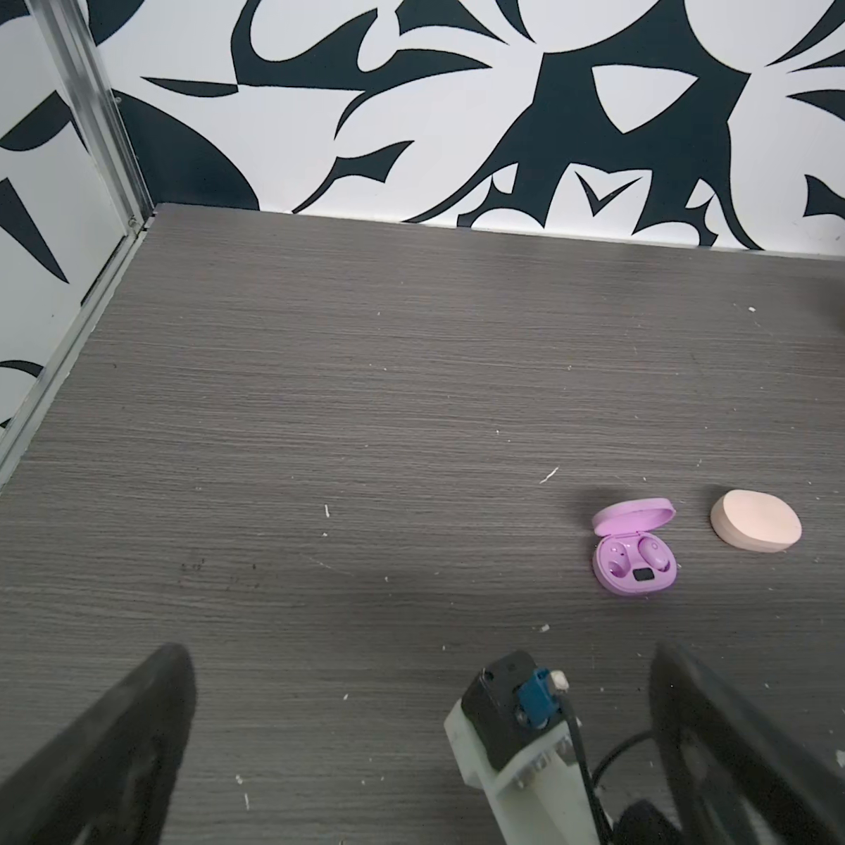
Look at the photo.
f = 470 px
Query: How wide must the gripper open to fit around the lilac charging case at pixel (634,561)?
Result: 5.4 centimeters
